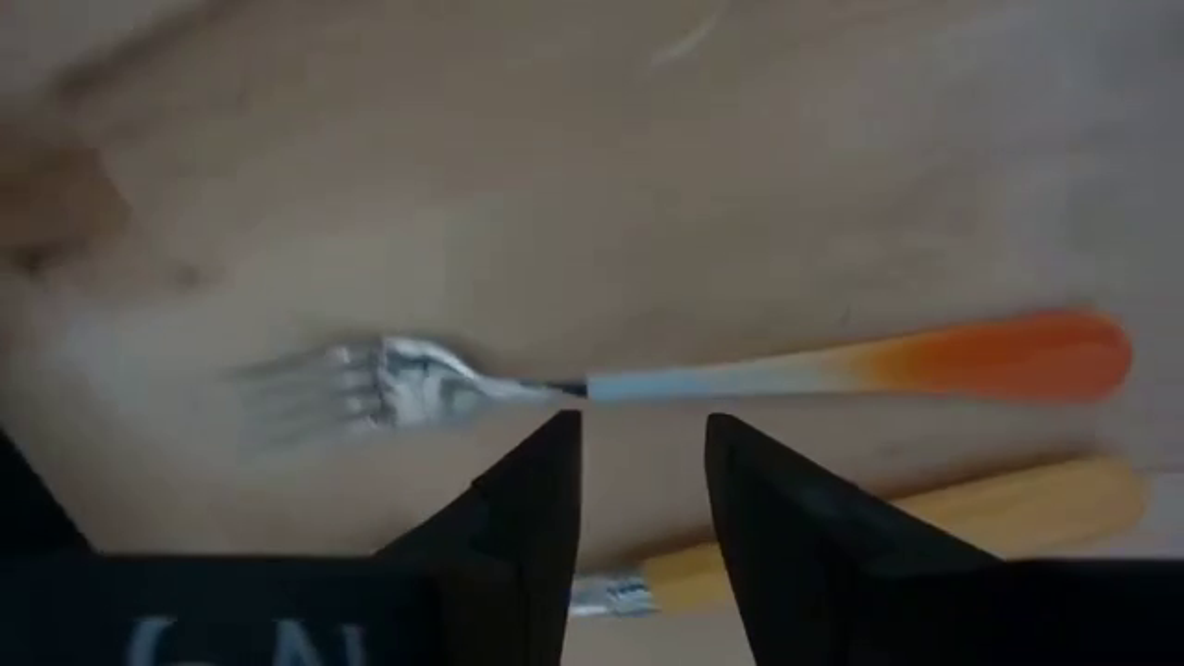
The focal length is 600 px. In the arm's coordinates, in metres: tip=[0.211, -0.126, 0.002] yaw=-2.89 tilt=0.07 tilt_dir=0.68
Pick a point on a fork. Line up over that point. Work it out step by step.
Fork: at (740, 372)
Going straight down, the gripper lands at: (650, 388)
Gap right in the image ≈ 0.019 m
Gap up in the image ≈ 0.004 m
Image right, in the arm's axes = (cos(yaw), sin(yaw)) = (cos(-2.89), sin(-2.89)) = (-0.969, -0.249)
Image up, in the arm's axes = (-sin(yaw), cos(yaw)) = (0.249, -0.969)
Move = gap right * image right + gap up * image up = 0.019 * (-0.969, -0.249) + 0.004 * (0.249, -0.969) = (-0.017, -0.009) m
Goal = tip + move = (0.211, -0.126) + (-0.017, -0.009) = (0.194, -0.135) m
Distance to move = sqrt((-0.017)^2 + (-0.009)^2) = 0.019 m
Already lined up (within 0.02 m)? 0.019 < 0.02, so yes
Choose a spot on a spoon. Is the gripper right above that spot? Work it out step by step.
Spoon: at (962, 509)
Going straight down, the gripper lands at: (650, 388)
Gap right in the image ≈ 0.069 m
Gap up in the image ≈ -0.025 m
Image right, in the arm's axes = (cos(yaw), sin(yaw)) = (cos(-2.89), sin(-2.89)) = (-0.969, -0.249)
Image up, in the arm's axes = (-sin(yaw), cos(yaw)) = (0.249, -0.969)
Move = gap right * image right + gap up * image up = 0.069 * (-0.969, -0.249) + (-0.025) * (0.249, -0.969) = (-0.073, 0.007) m
Goal = tip + move = (0.211, -0.126) + (-0.073, 0.007) = (0.138, -0.119) m
Distance to move = sqrt((-0.073)^2 + 0.007^2) = 0.073 m
Lined up (within 0.02 m)? 0.073 >= 0.02, so no
